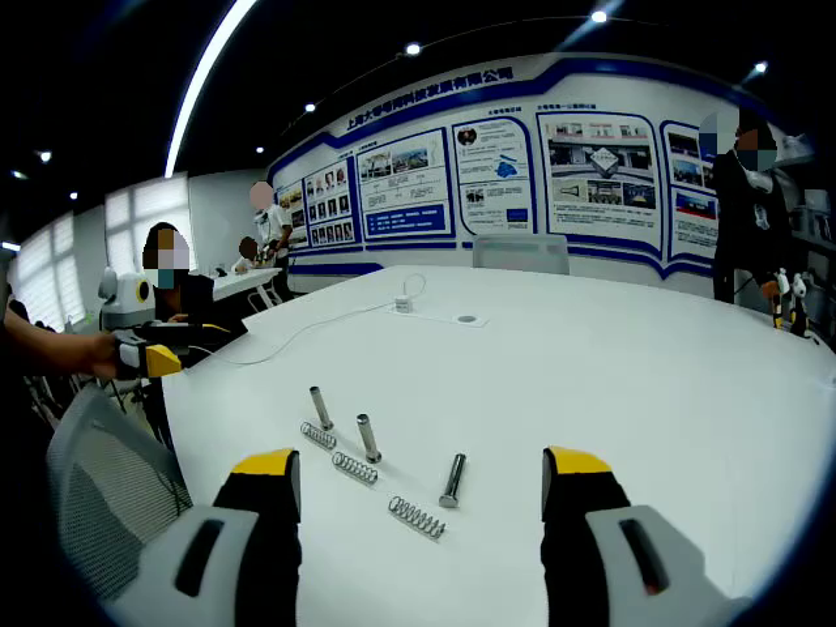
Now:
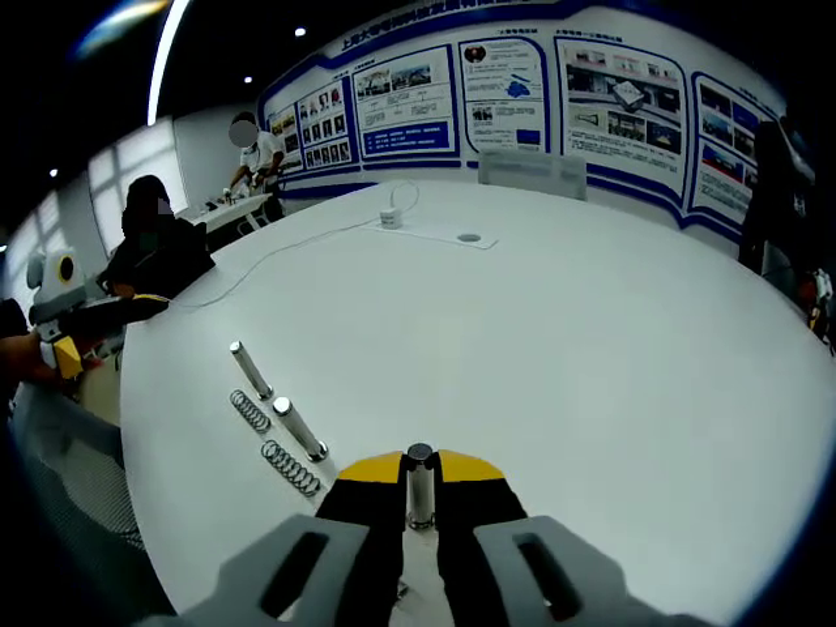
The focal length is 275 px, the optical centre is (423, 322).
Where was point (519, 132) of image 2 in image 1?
[508, 212]
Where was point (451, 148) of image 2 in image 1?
[447, 230]
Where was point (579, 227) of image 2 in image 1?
[557, 301]
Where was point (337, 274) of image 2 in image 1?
[367, 348]
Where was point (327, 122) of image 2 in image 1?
[332, 201]
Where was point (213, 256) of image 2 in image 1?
[244, 323]
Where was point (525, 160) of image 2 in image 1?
[515, 241]
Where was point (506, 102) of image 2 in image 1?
[496, 183]
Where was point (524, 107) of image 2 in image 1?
[512, 187]
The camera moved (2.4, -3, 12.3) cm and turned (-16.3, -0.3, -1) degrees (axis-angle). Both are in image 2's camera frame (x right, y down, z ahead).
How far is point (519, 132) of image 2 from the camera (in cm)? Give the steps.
Same point in image 1: (508, 212)
Lens distortion: too large to triangulate
Depth by eye ~ 160.1 cm
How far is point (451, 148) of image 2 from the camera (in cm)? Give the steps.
Same point in image 1: (447, 230)
Lens distortion: too large to triangulate
Depth by eye ~ 198.8 cm
